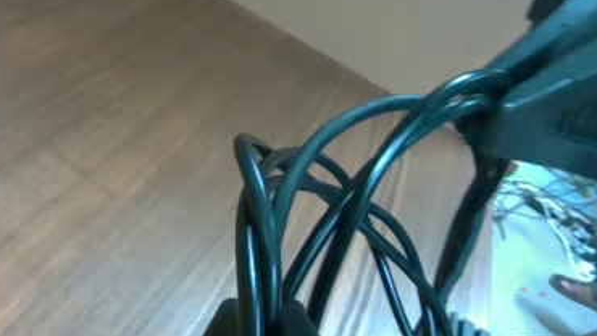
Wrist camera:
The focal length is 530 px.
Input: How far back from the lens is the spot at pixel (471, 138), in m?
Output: about 0.131 metres
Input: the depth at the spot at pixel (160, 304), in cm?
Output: about 45.5 centimetres
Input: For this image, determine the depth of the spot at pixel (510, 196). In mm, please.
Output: about 2477 millimetres
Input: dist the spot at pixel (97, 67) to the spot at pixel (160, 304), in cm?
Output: about 32.5 centimetres
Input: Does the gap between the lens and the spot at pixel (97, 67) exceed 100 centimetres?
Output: no
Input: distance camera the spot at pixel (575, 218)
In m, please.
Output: about 2.518 metres
